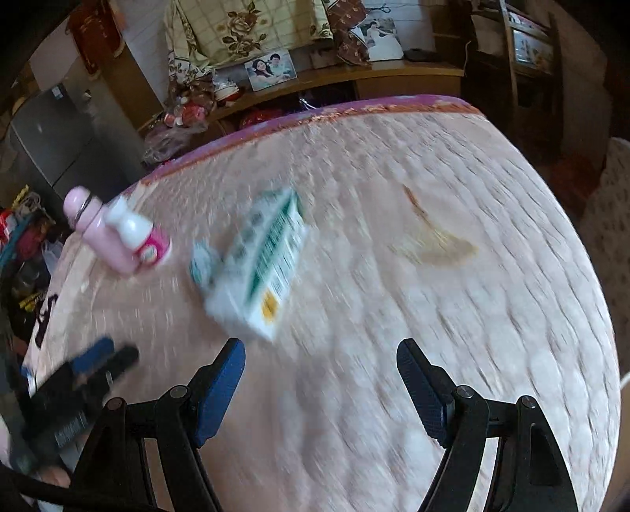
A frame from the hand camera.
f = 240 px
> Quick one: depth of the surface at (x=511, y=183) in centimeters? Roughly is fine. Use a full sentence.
Looking through the camera, the surface at (x=511, y=183) is about 20 centimetres away.
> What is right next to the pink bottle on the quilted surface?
A white bottle with a pink label is right next to it.
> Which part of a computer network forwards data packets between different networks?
A router
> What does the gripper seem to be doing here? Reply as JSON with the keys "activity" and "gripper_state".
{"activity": "handling or tidying items on a quilted surface", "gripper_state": "open and empty"}
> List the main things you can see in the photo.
Bed-like quilted surface, bottles, green and white package, gripper jaws, framed photo, curtain
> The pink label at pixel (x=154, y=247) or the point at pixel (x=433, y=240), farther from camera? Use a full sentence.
Of the pair the pink label at pixel (x=154, y=247) and the point at pixel (x=433, y=240), the one farther out is the pink label.
